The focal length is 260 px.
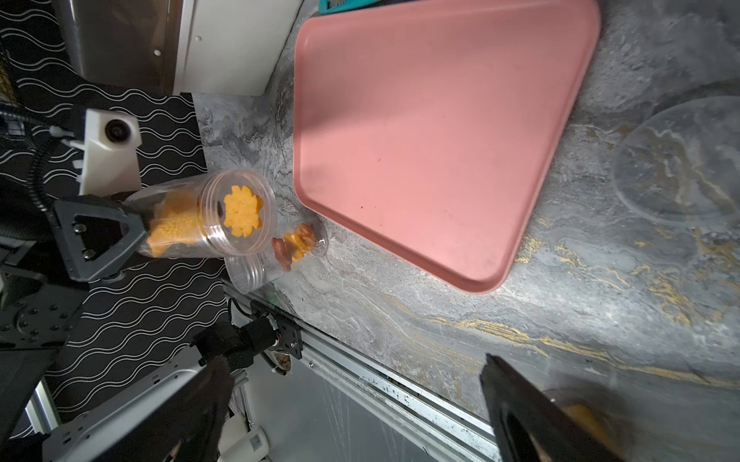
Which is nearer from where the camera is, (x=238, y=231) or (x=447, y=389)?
(x=238, y=231)

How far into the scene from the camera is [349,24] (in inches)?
11.01

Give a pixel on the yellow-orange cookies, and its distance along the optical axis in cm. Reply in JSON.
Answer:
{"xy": [242, 210], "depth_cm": 20.7}

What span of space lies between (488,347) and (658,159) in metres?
0.186

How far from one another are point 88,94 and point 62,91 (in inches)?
1.49

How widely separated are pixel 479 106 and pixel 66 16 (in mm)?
385

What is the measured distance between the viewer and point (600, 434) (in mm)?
197

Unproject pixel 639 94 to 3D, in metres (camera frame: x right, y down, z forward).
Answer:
(0.169, -0.074, 0.155)

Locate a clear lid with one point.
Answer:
[680, 160]

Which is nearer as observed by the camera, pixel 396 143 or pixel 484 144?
pixel 484 144

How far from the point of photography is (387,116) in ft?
0.891

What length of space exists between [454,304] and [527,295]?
70mm

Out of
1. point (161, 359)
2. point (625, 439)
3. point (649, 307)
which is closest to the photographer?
point (649, 307)

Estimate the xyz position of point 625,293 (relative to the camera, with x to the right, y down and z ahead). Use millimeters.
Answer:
(183, 43, 177)

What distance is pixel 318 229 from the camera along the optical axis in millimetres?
402

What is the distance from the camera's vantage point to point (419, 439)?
13.39 inches

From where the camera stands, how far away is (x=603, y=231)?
178mm

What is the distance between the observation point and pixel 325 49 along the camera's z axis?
0.311 m

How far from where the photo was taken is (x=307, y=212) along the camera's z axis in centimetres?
41.3
